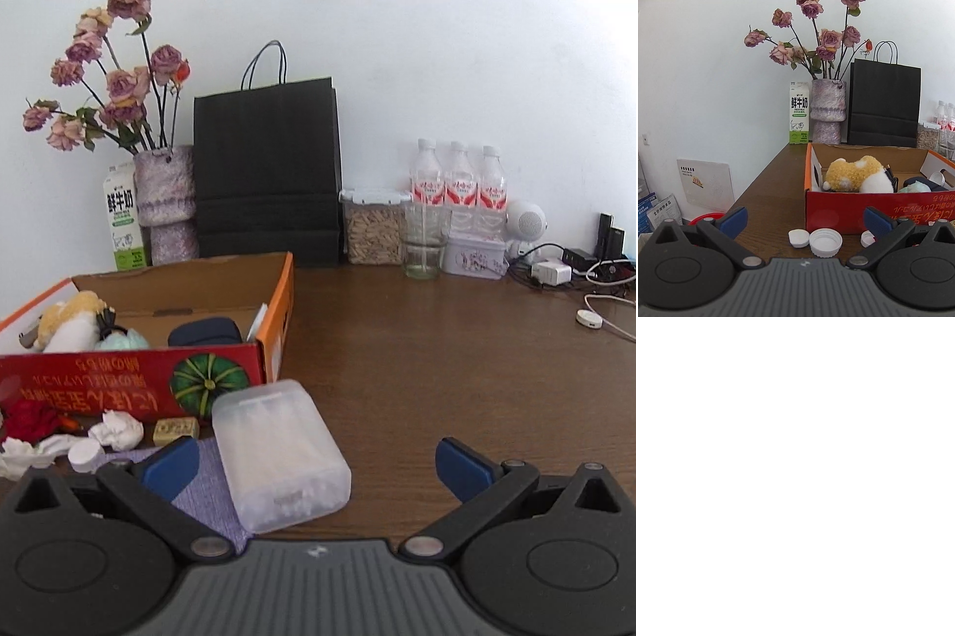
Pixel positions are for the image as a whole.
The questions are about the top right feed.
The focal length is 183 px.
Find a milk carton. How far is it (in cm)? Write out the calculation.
Pixel: (799, 113)
Edge pixels: (789, 112), (809, 113)
Size in the image = √((809 − 789)² + (113 − 112)²) = 20 px
Actual size ≈ 7.2 cm
Depth = focal length × actual size ÷ size in the image = 183 × 7.2 ÷ 20 = 65.9 cm
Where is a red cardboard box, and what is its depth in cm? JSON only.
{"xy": [893, 209], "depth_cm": 21.6}
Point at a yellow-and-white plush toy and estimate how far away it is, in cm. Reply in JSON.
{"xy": [856, 177], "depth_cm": 29.4}
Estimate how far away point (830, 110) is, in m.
0.599
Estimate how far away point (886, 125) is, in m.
0.593
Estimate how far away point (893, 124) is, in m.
0.586
